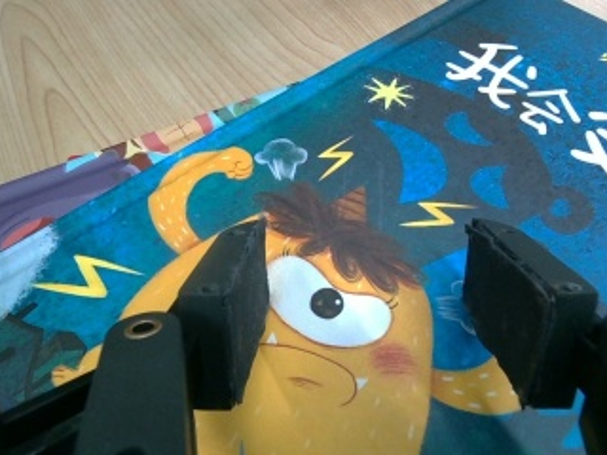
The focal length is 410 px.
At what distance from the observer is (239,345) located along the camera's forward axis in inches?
2.82

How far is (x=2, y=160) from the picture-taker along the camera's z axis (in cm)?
18.2

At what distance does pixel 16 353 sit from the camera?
0.107 meters

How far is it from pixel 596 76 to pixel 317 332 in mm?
140

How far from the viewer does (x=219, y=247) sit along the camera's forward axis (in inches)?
3.18

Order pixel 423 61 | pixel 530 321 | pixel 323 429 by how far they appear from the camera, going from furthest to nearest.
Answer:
pixel 423 61 → pixel 323 429 → pixel 530 321

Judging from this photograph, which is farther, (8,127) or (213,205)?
(8,127)

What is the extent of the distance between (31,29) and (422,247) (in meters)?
0.243

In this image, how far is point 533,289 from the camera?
0.066 meters

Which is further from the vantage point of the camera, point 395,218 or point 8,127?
point 8,127

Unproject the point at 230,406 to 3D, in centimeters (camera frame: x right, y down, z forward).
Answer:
(-1.2, 3.0, 6.9)

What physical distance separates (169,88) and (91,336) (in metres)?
0.131

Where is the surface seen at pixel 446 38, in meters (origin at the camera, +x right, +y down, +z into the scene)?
(0.058, -0.076, 0.161)

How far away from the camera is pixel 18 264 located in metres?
0.121

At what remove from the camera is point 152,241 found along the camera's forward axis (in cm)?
12.1

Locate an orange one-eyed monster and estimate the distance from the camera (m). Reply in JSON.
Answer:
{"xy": [331, 313], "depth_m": 0.106}

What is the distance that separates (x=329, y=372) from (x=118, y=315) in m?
0.057

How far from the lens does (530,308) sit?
6.7 centimetres
